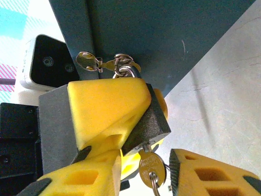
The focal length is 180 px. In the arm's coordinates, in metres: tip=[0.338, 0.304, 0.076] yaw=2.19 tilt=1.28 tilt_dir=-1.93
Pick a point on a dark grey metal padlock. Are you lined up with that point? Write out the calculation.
Dark grey metal padlock: pixel (154, 125)
Going straight down, the gripper lands at: (145, 158)
Gap right in the picture ≈ 0.019 m
Gap up in the picture ≈ 0.012 m
Picture right, in the arm's axes = (cos(yaw), sin(yaw)) = (cos(2.19), sin(2.19)) = (-0.580, 0.814)
Picture up, in the arm's axes = (-sin(yaw), cos(yaw)) = (-0.814, -0.580)
Move = gap right × picture right + gap up × picture up = 0.019 × (-0.580, 0.814) + 0.012 × (-0.814, -0.580) = (-0.021, 0.009) m
Target = tip + move = (0.338, 0.304) + (-0.021, 0.009) = (0.317, 0.313) m
Distance to move = √((-0.021)² + 0.009²) = 0.023 m
Lined up (within 0.02 m)? 0.023 ≥ 0.02, so no
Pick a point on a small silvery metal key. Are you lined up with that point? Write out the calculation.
Small silvery metal key: pixel (153, 169)
Going straight down, the gripper lands at: (145, 158)
Gap right in the picture ≈ 0.007 m
Gap up in the picture ≈ -0.005 m
Picture right, in the arm's axes = (cos(yaw), sin(yaw)) = (cos(2.19), sin(2.19)) = (-0.580, 0.814)
Picture up, in the arm's axes = (-sin(yaw), cos(yaw)) = (-0.814, -0.580)
Move = gap right × picture right + gap up × picture up = 0.007 × (-0.580, 0.814) + (-0.005) × (-0.814, -0.580) = (0.000, 0.009) m
Target = tip + move = (0.338, 0.304) + (0.000, 0.009) = (0.338, 0.313) m
Distance to move = √(0.000² + 0.009²) = 0.009 m
Lined up (within 0.02 m)? 0.009 < 0.02, so yes
